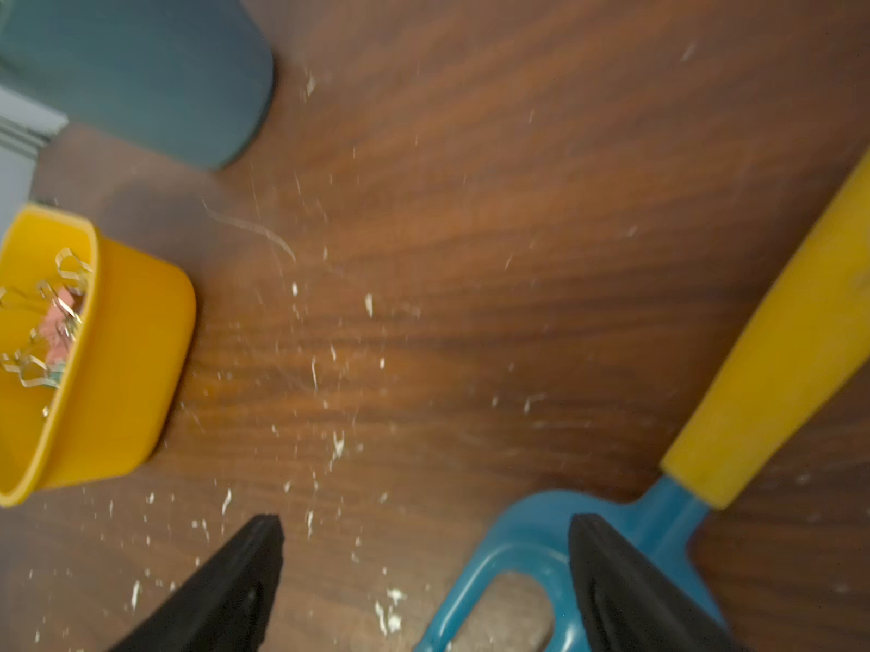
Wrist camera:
Checking alignment with the grey-blue plant pot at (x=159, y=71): does the arm go left or right? Tell me briefly. -> Should be left.
The grey-blue plant pot: still ahead of the fingertips after they advance 40 centimetres in the direction they face? -> No.
In the gripper frame, what's the up/down move from the current aim to the grey-blue plant pot? No need to be exact. Tell me briefly. -> Estimate: 12 centimetres up.
